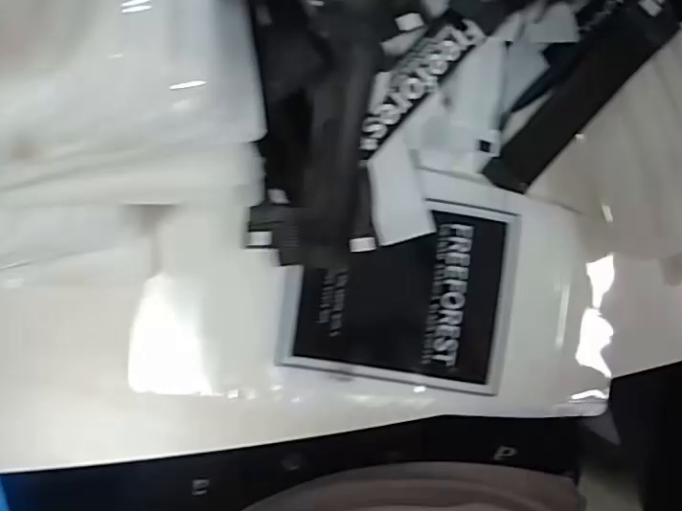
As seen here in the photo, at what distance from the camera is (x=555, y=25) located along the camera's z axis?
260 mm

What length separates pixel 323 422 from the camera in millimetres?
276

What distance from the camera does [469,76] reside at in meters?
0.26

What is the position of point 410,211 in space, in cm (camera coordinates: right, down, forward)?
(3.2, -2.0, 26.8)

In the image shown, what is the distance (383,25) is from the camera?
23.0 centimetres

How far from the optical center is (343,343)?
0.27 m

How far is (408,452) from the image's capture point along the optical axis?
0.39 meters

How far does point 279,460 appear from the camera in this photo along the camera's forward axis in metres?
0.40

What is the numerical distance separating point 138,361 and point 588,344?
0.746ft

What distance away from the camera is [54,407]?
10.92 inches

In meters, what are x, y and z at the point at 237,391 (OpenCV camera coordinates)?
(-0.050, 0.066, 0.277)

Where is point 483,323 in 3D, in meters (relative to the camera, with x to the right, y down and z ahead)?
(0.067, 0.030, 0.269)

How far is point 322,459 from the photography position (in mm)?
394
